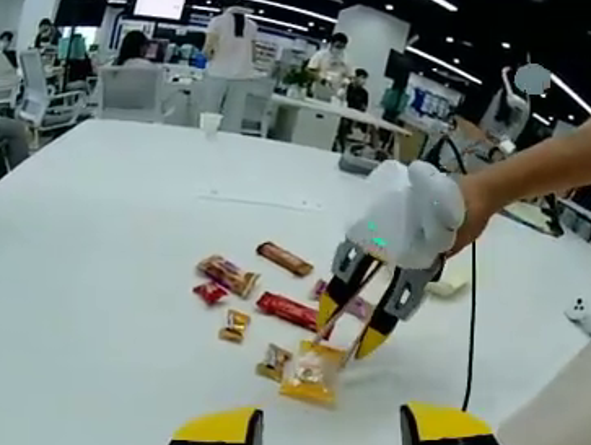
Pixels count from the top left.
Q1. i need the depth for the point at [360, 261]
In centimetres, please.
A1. 31 centimeters

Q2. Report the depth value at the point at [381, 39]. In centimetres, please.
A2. 522 centimeters

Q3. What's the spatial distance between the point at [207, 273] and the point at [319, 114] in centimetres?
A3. 282 centimeters

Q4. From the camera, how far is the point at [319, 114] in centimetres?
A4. 304 centimeters

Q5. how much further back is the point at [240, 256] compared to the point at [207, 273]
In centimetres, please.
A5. 7 centimeters

